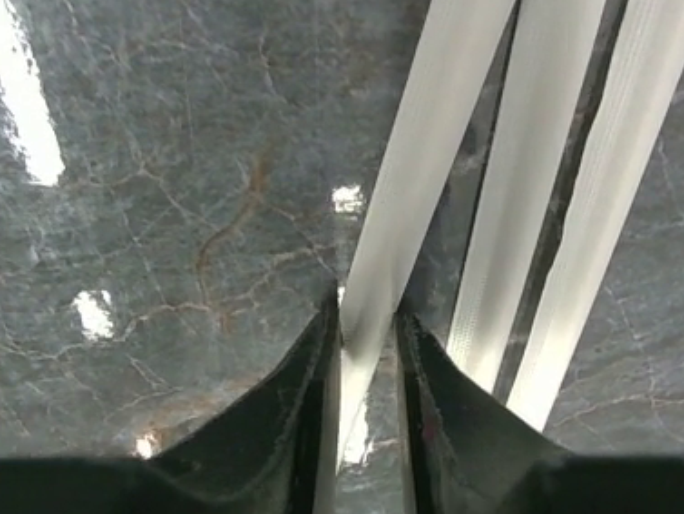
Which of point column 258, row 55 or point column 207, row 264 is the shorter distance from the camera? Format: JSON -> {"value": "point column 258, row 55"}
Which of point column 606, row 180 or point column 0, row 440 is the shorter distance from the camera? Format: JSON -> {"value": "point column 606, row 180"}
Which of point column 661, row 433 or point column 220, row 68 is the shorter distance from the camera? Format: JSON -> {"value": "point column 220, row 68"}
